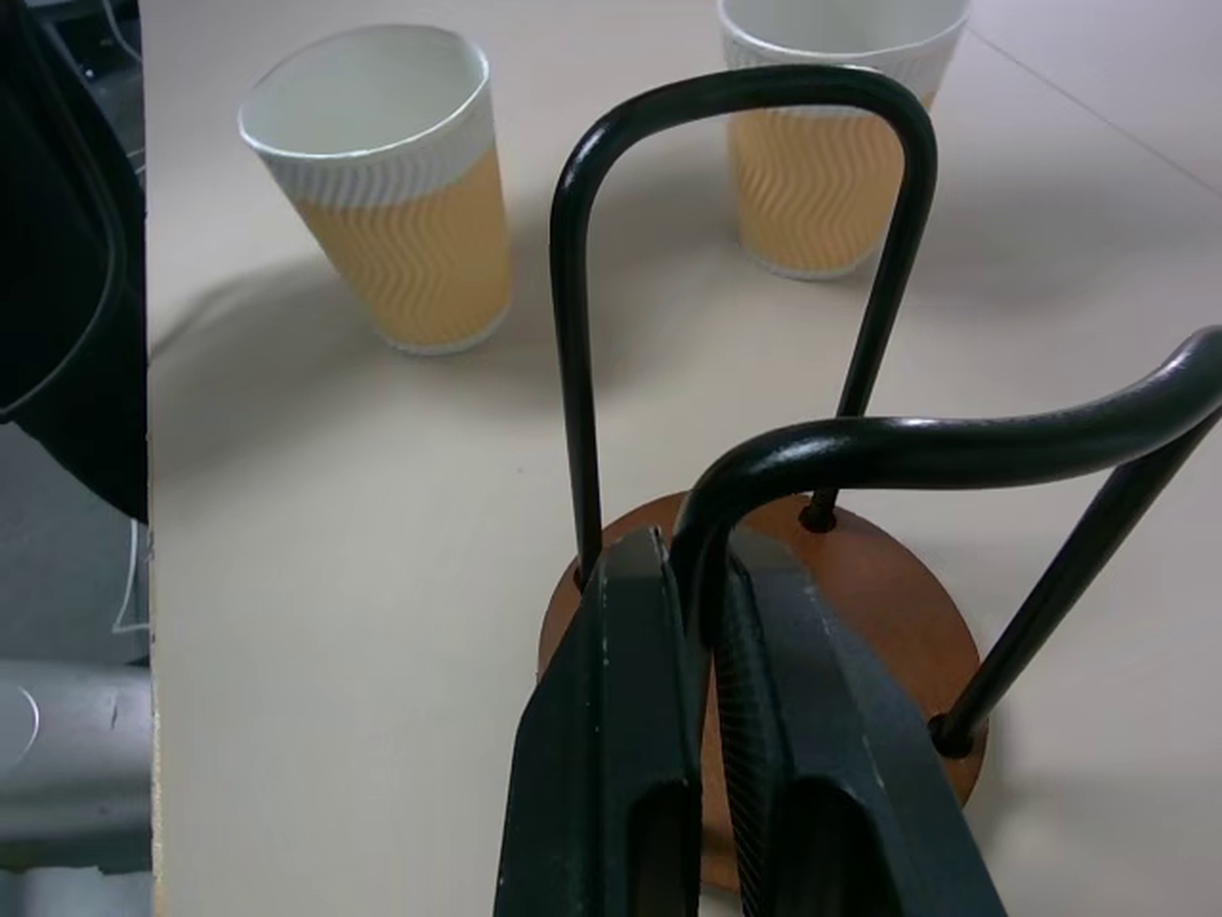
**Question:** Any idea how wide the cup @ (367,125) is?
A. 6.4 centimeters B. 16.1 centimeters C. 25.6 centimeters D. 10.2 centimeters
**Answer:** A.

